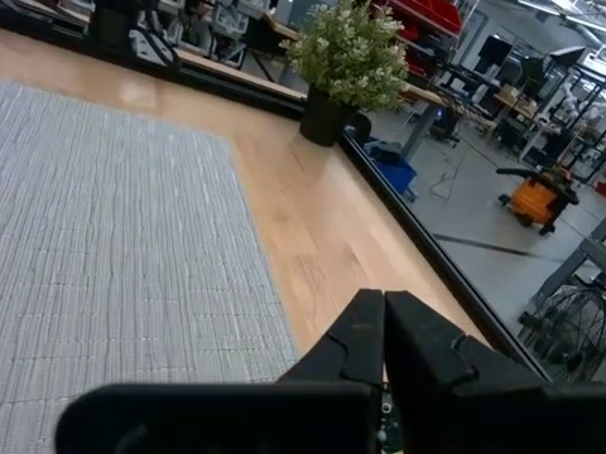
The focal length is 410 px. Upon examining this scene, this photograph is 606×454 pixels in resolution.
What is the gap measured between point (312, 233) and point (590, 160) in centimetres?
468.8

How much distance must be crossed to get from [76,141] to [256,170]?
0.19m

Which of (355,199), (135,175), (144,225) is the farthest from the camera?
(355,199)

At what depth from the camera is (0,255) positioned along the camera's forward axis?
0.872 feet

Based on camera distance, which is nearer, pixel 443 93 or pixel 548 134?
pixel 443 93

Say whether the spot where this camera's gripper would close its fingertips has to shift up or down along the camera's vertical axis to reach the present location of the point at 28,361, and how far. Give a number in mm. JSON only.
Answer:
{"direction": "down", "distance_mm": 50}

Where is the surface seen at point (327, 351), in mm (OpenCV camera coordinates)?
(4, 21, 68)

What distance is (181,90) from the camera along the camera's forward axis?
62.0 cm

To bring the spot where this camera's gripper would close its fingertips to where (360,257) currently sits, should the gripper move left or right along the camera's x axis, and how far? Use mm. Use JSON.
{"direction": "right", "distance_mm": 41}

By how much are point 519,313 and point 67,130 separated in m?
2.29

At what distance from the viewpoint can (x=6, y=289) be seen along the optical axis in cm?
24.8

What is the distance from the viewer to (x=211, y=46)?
82.18 inches

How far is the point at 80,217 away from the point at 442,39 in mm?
4137

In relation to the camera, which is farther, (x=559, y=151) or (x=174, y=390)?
(x=559, y=151)

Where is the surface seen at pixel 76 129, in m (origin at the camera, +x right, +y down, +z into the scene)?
(-0.218, -0.095, 0.416)

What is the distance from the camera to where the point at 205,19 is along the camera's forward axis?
206.3cm

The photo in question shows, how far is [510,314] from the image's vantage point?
2.07 meters

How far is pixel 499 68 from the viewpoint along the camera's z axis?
163.65 inches

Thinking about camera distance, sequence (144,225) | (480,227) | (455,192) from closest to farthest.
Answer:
1. (144,225)
2. (480,227)
3. (455,192)

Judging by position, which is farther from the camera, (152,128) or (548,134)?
(548,134)

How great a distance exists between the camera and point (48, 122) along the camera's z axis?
407 mm

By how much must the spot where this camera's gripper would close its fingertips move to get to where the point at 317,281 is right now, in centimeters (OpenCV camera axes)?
(-0.7, 3.1, 26.2)

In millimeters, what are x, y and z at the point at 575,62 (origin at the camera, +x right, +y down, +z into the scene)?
(2768, -1678, 3882)

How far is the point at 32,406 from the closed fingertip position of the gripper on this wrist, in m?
0.19

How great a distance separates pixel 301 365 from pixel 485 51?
4.94m

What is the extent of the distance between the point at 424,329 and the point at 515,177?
14.979 ft

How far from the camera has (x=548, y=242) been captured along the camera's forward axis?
3376 mm
